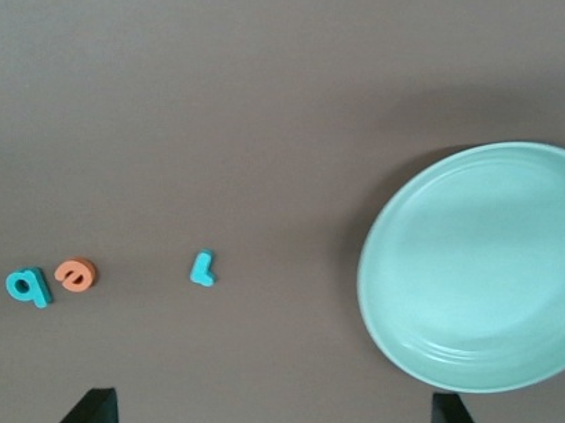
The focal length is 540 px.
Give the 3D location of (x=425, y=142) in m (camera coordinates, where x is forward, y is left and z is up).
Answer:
(0.366, -0.099, 0.048)

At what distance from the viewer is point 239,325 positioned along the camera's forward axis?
42.1 centimetres

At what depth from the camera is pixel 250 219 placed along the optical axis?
39.0cm

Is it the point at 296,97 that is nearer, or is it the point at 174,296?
the point at 296,97

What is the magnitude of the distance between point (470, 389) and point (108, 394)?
1.100 feet

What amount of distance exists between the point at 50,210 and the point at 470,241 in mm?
307

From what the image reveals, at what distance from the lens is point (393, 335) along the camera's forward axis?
15.86 inches

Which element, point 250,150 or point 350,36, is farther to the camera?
point 250,150

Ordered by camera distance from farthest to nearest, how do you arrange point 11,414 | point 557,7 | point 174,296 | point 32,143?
point 11,414
point 174,296
point 32,143
point 557,7

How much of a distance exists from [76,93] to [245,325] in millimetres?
209

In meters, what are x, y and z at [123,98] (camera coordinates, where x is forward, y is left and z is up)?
(0.365, 0.107, 0.076)

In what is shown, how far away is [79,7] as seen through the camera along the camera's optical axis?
34.7cm

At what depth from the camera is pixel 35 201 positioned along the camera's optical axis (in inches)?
15.45

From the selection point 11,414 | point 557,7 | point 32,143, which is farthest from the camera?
point 11,414

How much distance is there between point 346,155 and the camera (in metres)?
0.371

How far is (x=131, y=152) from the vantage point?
0.377 metres

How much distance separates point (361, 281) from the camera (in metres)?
0.372

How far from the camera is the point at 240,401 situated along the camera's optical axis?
445 mm

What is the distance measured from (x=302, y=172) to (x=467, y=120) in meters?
0.120

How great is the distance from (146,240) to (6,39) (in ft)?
0.530

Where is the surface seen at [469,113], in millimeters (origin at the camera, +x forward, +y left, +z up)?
(358, -128, 67)

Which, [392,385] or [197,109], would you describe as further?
[392,385]

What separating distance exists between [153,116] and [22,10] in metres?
0.103
